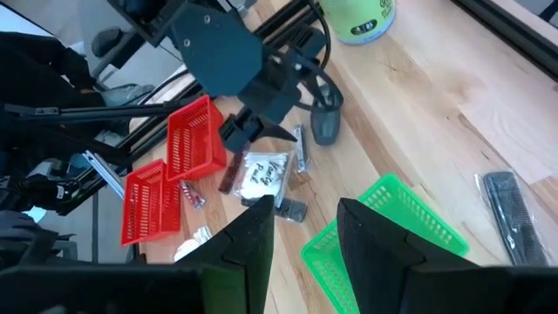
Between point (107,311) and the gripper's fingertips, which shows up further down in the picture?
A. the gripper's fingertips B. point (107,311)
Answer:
B
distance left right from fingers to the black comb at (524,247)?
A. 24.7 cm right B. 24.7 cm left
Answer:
A
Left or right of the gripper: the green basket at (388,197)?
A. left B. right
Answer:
B
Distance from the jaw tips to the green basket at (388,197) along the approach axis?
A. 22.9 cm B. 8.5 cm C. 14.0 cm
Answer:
A
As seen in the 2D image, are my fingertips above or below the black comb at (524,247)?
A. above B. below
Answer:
A
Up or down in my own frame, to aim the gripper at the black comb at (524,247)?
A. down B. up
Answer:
A
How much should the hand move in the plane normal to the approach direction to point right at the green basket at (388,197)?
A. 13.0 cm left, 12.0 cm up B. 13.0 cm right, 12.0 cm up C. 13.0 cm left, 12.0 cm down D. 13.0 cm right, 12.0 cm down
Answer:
D
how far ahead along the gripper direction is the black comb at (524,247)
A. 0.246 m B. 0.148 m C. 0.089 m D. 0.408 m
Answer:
B
